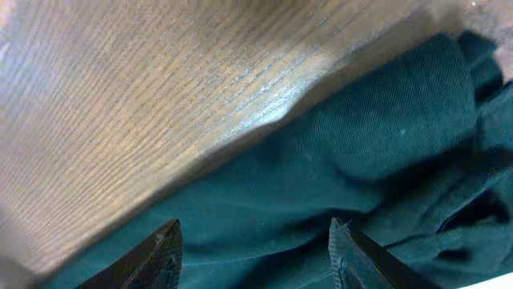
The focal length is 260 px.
From the end effector fingertips to the fabric at (390, 160) it is 10.0 cm.
